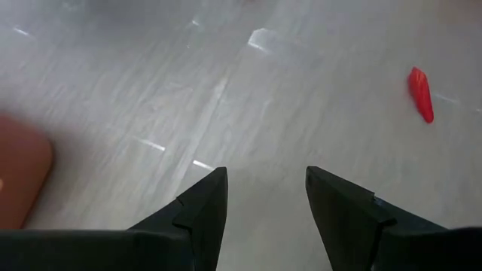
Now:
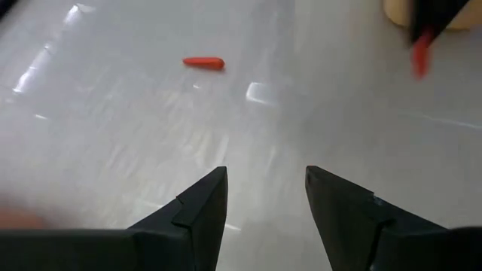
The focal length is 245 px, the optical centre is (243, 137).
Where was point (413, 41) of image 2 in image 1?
moved
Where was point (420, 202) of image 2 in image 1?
[438, 164]
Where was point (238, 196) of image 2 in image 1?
[258, 135]
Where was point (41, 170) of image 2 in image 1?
[44, 79]
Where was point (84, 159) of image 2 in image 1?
[93, 74]
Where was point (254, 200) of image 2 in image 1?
[274, 141]
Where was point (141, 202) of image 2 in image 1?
[156, 128]
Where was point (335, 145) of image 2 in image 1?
[365, 97]
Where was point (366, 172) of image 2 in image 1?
[391, 128]
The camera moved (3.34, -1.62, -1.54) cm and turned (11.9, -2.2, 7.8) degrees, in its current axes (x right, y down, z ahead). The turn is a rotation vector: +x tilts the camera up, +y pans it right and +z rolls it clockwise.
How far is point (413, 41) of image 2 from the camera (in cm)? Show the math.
Same point in image 1: it moved, so can't triangulate
Depth: about 19.9 cm
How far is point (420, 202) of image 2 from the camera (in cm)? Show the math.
Same point in image 1: (438, 164)
Lens distortion: small
Corrected for the turn = (438, 164) rotated by (-11.9, 2.2, -7.8) degrees = (467, 189)
Disparity in x = 467 - 420 = 47 px
Pixels from centre = 467 - 243 = 224 px
Depth = (focal length * move right - pixels from centre * move ahead) / disparity = (245 * 3.34 - 224 * (-1.54)) / 47 = (818.3 - (-344.96)) / 47 = 1163.26 / 47 = 24.8 cm
